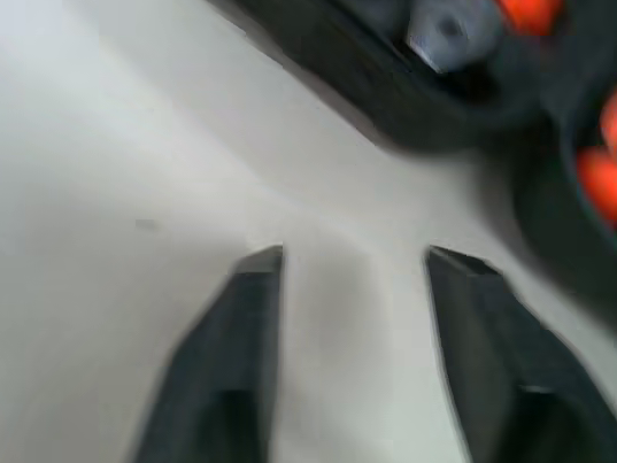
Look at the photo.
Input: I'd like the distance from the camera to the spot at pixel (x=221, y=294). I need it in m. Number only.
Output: 0.081
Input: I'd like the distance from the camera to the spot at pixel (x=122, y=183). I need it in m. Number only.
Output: 0.114
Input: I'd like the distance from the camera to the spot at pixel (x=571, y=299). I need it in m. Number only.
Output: 0.143
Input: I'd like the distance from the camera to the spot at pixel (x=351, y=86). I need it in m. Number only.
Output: 0.138
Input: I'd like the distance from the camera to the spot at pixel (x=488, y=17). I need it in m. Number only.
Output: 0.140
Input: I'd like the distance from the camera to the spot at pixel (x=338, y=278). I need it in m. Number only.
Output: 0.116
